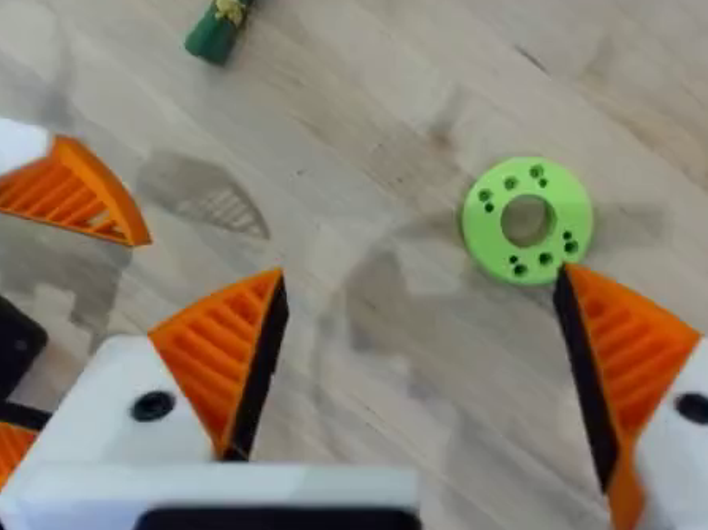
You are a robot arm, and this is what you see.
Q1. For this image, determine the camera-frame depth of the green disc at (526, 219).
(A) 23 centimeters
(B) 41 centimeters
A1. B

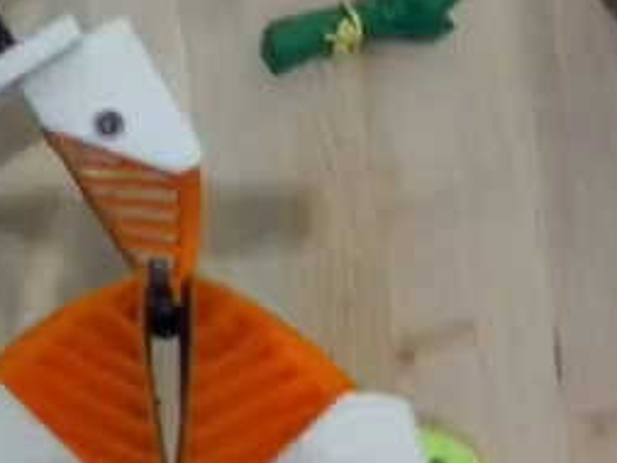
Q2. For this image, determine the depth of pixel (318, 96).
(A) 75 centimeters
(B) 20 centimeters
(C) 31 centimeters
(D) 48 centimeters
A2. D

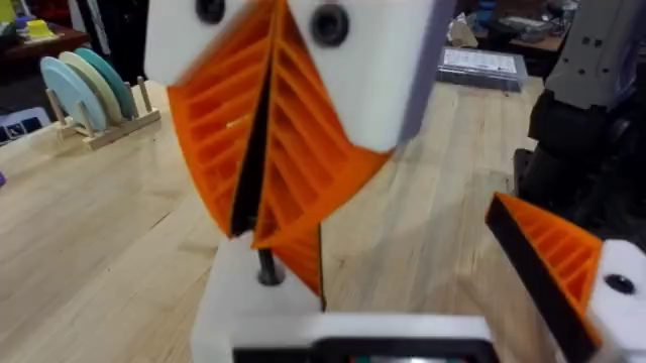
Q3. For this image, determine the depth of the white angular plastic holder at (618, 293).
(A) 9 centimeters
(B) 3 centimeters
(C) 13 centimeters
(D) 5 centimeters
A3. C

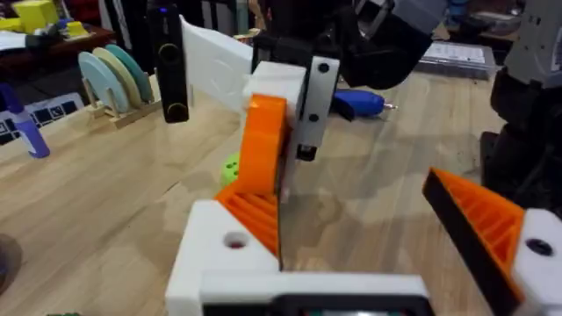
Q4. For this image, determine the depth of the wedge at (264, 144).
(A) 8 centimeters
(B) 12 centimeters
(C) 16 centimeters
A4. C

